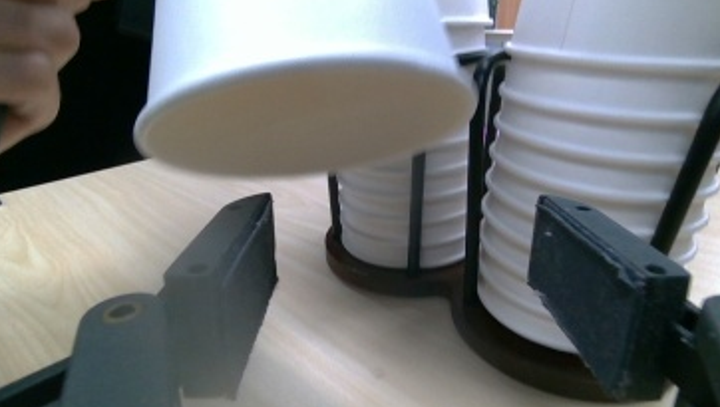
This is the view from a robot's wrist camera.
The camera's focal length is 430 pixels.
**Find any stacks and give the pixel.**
619,157

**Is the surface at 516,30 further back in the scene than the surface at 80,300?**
No

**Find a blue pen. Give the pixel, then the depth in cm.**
I can't find the blue pen in this picture.

